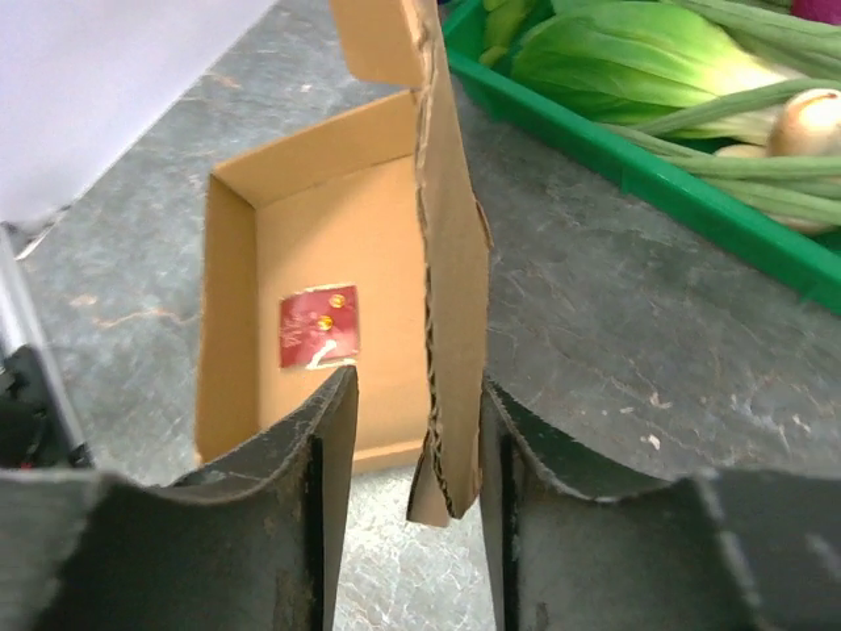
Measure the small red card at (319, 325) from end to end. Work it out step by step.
True span ≈ 6.5 cm
Opposite edges: (319, 288), (319, 367)
Span in the image = 367 - 288 = 79 px
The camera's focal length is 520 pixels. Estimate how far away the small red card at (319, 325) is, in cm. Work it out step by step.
Depth = focal length × true span / span in the image = 520 × 6.5 / 79 = 42.8 cm
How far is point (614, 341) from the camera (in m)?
0.331
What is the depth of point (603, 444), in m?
0.312
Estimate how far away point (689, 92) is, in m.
0.305
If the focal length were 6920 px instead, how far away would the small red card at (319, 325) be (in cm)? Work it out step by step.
Depth = focal length × true span / span in the image = 6920 × 6.5 / 79 = 569.4 cm
